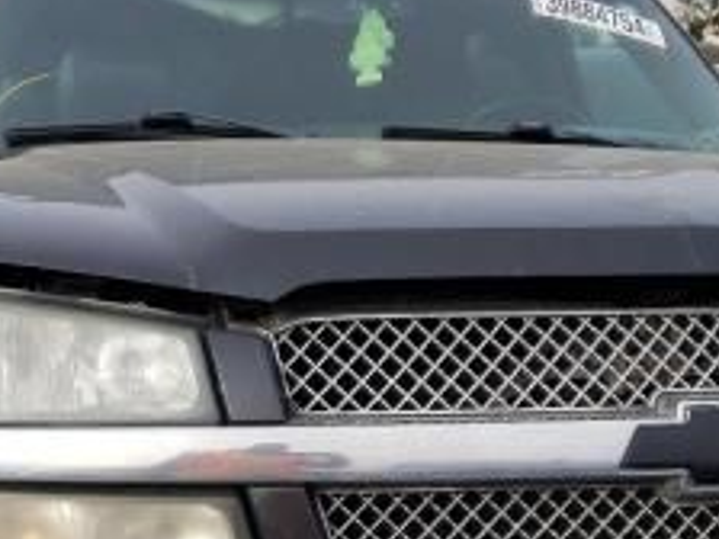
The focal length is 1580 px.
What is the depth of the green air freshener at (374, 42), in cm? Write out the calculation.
Endpoints: (381, 9), (357, 87)
Physical span: about 16.9 cm
Span in pixels = sqrt((381 - 357)^2 + (87 - 9)^2) = 82 px
Distance = focal length * physical span / span in pixels = 1580 * 16.9 / 82 = 325.6 cm
